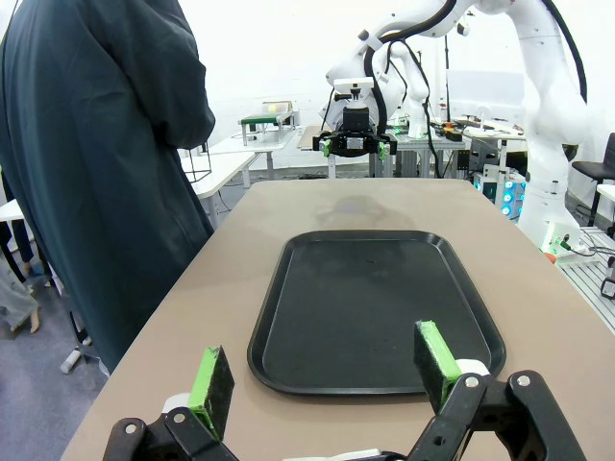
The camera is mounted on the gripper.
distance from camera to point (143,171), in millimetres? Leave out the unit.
464
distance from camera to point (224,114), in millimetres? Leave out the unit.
3675
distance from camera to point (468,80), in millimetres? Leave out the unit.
2102
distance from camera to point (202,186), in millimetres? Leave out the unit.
967
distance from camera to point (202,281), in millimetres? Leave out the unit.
496
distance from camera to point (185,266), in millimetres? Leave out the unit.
562
